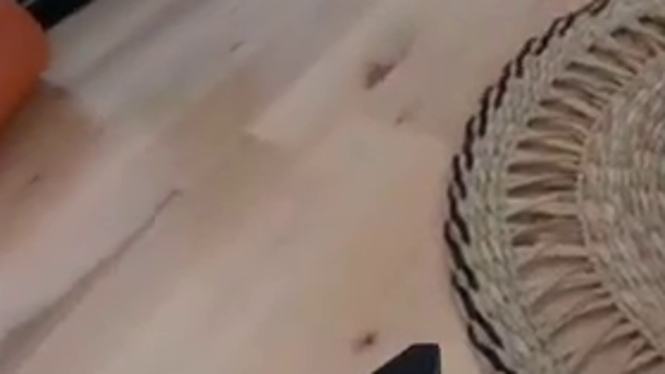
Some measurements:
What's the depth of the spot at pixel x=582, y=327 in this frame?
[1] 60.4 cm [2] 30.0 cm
2
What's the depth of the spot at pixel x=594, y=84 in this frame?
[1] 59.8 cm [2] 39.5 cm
2
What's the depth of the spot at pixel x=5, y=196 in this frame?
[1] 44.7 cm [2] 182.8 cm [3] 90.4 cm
1
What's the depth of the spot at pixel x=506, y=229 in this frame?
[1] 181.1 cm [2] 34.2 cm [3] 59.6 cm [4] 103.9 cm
2
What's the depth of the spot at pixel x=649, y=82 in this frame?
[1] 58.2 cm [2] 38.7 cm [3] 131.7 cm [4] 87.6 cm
2
